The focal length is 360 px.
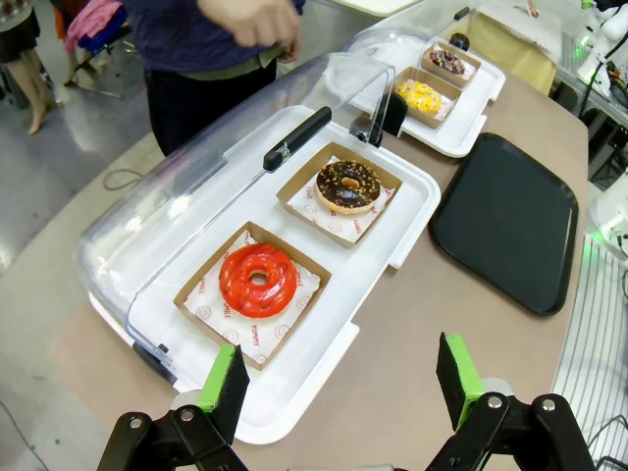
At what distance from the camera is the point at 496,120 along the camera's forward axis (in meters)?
0.698

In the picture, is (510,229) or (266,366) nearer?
(266,366)

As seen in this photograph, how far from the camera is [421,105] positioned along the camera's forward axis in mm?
629

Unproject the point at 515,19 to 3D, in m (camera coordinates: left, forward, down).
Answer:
(-0.972, 1.277, -1.068)

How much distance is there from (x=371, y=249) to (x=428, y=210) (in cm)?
11.2

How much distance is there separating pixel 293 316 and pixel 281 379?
7.8 cm

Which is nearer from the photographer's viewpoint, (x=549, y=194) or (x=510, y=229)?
(x=510, y=229)

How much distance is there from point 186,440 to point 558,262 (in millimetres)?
634

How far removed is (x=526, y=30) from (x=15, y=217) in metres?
2.761

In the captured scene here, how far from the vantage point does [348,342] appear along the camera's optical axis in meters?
0.396

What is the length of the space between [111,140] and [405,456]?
2095mm

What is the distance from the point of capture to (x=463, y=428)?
0.249 ft

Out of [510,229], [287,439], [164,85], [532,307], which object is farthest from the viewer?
[164,85]

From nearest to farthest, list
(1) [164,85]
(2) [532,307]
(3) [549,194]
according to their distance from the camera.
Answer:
(2) [532,307] → (3) [549,194] → (1) [164,85]

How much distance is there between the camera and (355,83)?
377mm

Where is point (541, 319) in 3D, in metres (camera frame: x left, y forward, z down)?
(-0.348, 0.458, 0.120)

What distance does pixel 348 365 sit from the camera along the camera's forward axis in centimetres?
40.2

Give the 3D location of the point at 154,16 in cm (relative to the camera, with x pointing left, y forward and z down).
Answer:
(29.3, 51.5, -41.3)

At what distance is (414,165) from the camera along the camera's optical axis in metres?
0.552

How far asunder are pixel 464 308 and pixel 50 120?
261.6 cm

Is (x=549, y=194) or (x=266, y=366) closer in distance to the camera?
(x=266, y=366)

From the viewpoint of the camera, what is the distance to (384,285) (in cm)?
46.2

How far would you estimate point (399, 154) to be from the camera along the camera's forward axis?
1.955ft
